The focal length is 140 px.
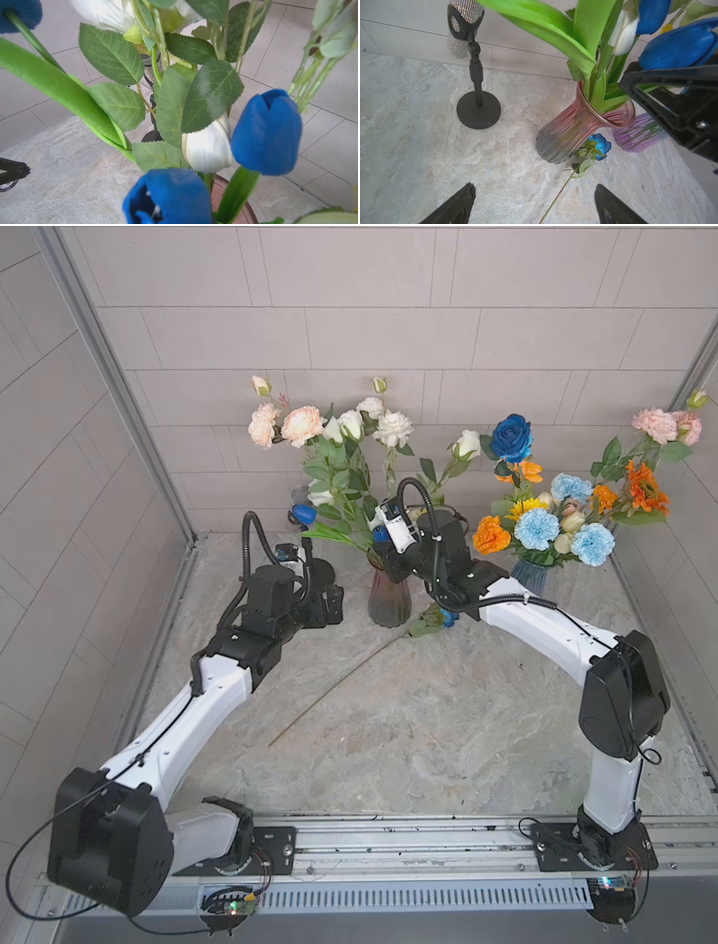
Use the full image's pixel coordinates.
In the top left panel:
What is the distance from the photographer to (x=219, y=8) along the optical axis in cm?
8.1

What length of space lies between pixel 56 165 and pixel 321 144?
0.657 m

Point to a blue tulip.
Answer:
[169,202]

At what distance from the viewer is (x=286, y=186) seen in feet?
1.174

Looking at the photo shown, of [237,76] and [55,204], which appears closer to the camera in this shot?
[237,76]

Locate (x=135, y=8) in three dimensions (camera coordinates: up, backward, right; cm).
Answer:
(5.8, -8.5, -2.6)

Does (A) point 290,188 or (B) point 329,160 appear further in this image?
(A) point 290,188

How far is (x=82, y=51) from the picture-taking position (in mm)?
106

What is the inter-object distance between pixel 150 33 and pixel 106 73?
4.4cm

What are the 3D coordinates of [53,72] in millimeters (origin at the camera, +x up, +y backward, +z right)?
(25, -93, -84)

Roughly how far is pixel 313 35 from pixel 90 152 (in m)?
0.503

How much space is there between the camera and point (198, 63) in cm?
11.6

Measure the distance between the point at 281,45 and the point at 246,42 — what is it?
216 millimetres

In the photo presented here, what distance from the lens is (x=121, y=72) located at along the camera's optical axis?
4.34 inches

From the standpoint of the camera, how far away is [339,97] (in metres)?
0.241

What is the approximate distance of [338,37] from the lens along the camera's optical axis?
0.076 meters

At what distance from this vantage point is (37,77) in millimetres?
88

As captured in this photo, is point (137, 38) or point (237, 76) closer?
point (237, 76)
